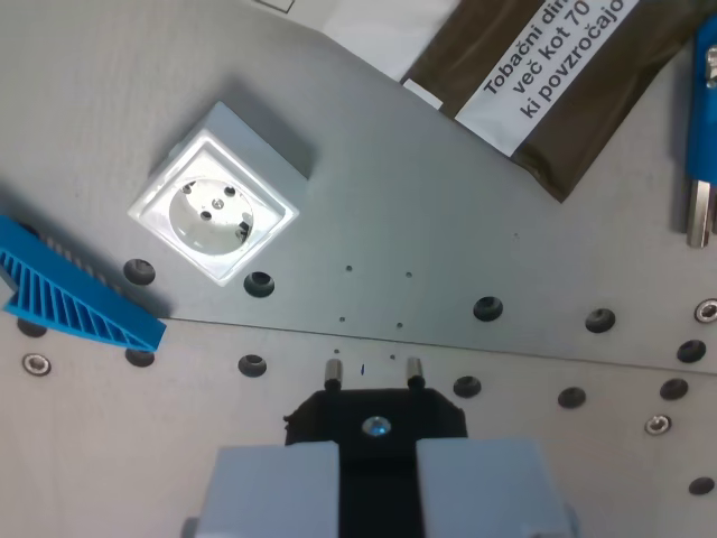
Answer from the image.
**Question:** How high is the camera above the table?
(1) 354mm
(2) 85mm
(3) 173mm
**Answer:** 1

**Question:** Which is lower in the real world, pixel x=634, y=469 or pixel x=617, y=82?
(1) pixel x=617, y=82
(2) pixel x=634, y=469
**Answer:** 2

